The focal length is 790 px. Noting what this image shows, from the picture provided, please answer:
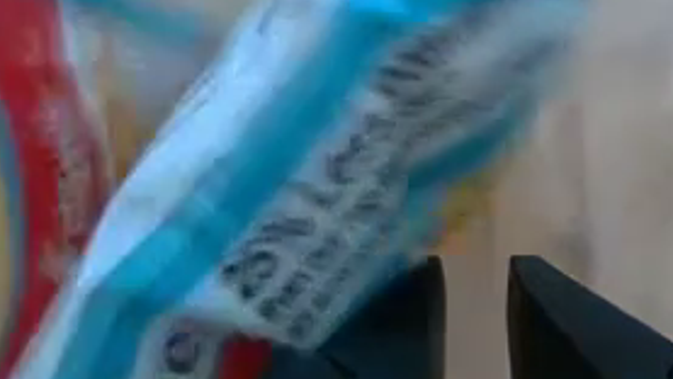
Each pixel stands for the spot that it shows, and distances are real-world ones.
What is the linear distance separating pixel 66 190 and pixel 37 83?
0.02m

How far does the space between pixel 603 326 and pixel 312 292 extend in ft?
0.10

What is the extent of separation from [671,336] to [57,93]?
0.440ft

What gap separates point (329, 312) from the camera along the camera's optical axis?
3.52 inches

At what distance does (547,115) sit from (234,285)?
0.12 m

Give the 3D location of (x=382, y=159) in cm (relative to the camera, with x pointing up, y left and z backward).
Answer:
(0.3, -0.5, -8.5)

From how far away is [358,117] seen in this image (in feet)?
0.27

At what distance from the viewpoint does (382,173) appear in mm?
86

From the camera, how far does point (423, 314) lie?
0.09 metres

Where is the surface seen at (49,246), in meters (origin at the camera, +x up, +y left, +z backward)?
(-0.009, 0.048, -0.136)

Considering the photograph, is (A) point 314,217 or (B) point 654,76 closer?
(A) point 314,217

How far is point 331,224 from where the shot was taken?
0.282 feet

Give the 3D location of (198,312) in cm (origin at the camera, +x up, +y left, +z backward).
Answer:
(-1.3, 1.5, -8.6)

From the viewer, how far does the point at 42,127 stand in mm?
134

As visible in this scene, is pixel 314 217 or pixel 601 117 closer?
pixel 314 217

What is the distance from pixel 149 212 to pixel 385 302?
28mm

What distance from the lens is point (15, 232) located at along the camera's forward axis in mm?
137

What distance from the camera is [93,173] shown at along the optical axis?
13.8 cm

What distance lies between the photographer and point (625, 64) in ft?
0.58

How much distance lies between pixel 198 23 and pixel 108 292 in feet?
0.42
